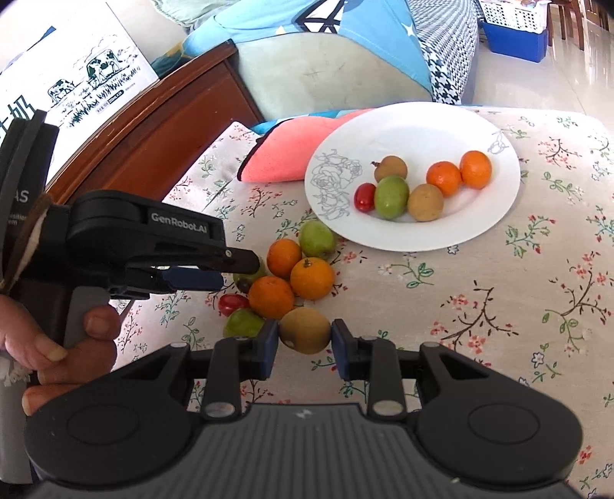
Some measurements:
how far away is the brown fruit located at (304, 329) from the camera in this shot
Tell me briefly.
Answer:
About 5.1 inches.
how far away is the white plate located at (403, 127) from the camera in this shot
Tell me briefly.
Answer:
About 10.9 inches.
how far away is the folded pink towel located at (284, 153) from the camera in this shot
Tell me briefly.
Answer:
About 12.7 inches.
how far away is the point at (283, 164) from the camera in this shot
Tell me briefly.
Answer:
About 12.5 inches.
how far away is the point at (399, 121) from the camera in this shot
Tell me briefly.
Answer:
About 11.1 inches.
